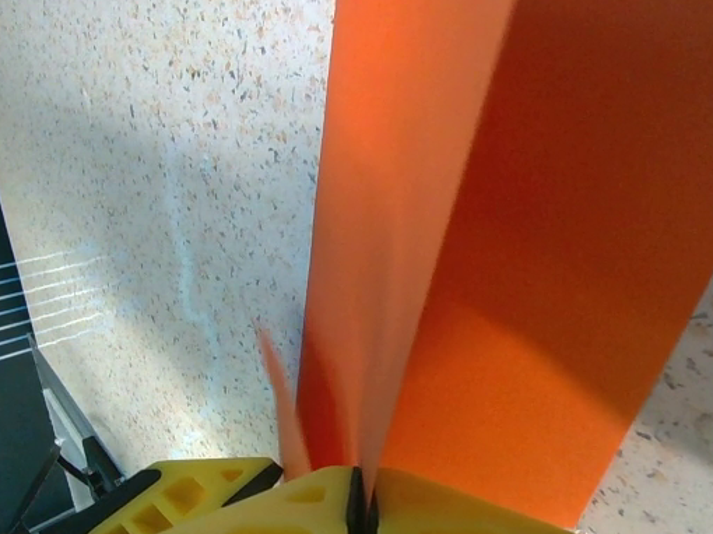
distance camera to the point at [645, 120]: 78 mm
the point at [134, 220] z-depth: 265 mm
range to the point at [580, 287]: 90 mm
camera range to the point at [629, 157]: 81 mm
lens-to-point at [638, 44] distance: 76 mm
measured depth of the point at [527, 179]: 89 mm
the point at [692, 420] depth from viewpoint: 89 mm
